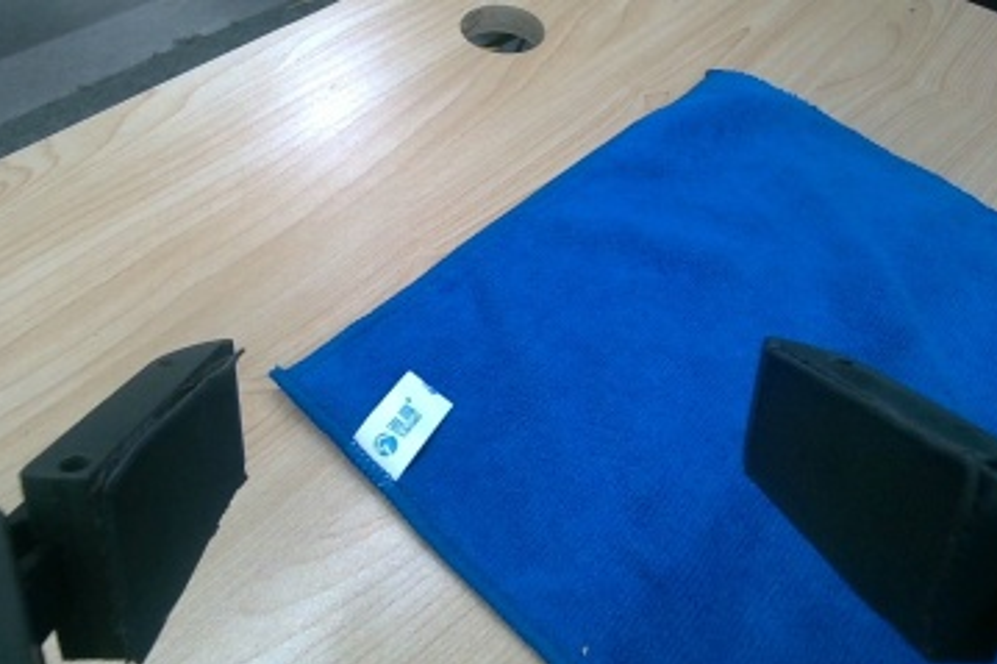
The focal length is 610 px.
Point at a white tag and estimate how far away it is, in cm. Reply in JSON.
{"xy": [395, 429], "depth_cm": 20.8}
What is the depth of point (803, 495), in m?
0.086
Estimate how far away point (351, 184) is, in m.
0.277
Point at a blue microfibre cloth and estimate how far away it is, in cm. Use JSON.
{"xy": [740, 229], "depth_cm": 26.8}
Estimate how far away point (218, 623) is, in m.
0.178
